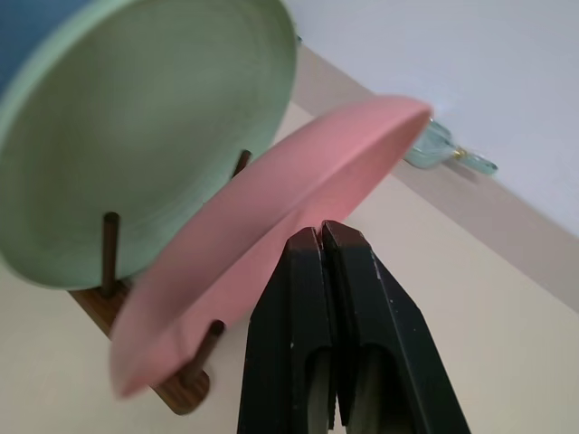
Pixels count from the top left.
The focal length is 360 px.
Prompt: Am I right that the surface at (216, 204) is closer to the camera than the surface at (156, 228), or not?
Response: yep

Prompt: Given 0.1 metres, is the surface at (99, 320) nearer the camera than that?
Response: nope

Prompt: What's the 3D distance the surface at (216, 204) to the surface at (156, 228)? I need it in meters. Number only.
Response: 0.161

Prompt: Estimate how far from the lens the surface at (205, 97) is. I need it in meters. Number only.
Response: 0.204

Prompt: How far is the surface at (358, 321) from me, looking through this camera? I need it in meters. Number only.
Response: 0.061

